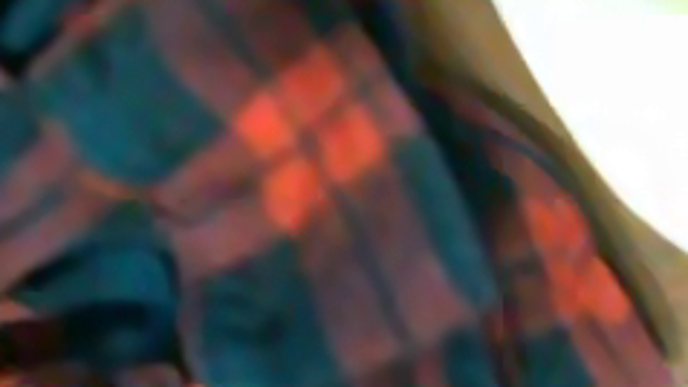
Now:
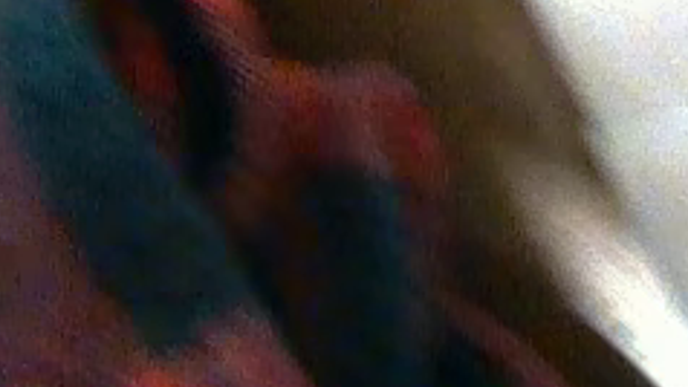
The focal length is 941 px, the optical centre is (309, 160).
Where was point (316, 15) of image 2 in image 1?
out of view
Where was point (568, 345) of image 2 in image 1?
[478, 94]
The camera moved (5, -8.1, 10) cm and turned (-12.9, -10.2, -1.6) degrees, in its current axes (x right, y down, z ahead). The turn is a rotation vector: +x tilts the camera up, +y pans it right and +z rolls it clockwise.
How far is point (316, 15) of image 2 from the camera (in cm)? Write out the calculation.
In image 1: out of view, so can't triangulate
Depth by eye ~ 10.6 cm
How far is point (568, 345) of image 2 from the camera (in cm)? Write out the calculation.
In image 1: (478, 94)
Lens distortion: small
Corrected for the turn = (478, 94) rotated by (12.9, 10.2, 1.6) degrees = (676, -128)
Shift in y = -128 - 345 = -473 px
Pixels from centre = -128 - 160 = -288 px
Depth = (focal length * move down - pixels from centre * move ahead) / shift = (941 * (-8.1) - (-288) * 10) / (-473) = (-7622.1 - (-2880)) / (-473) = -4742.1 / (-473) = 10.0 cm
